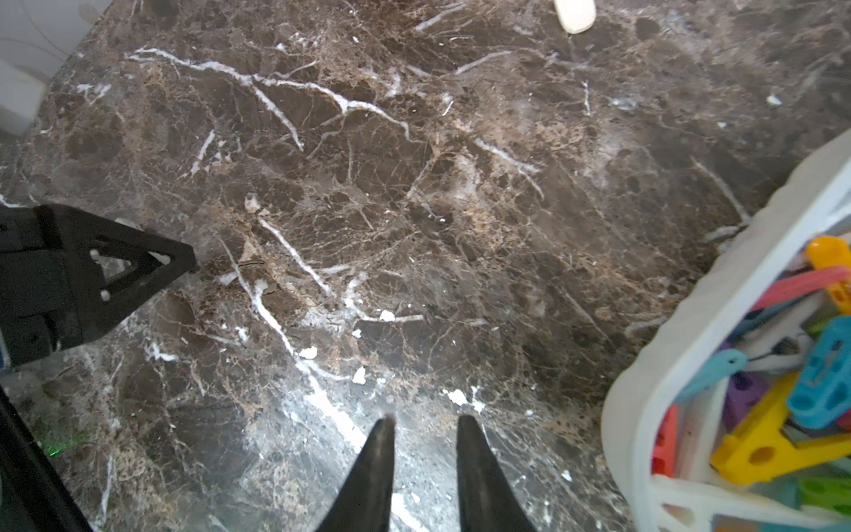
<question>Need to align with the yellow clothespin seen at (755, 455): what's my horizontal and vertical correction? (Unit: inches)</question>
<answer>5.7 inches right, 1.6 inches down.</answer>
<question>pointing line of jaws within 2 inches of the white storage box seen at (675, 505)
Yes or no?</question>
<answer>No.</answer>
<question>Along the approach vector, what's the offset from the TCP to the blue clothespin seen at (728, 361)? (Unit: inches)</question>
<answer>1.7 inches.</answer>
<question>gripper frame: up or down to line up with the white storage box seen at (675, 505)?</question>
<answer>Down.</answer>
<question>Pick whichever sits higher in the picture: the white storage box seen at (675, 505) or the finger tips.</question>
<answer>The finger tips.</answer>
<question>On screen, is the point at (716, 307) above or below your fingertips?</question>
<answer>Above.</answer>
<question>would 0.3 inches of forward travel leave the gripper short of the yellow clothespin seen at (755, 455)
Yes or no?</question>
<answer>Yes.</answer>
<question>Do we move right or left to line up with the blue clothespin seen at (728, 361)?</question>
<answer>Right.</answer>
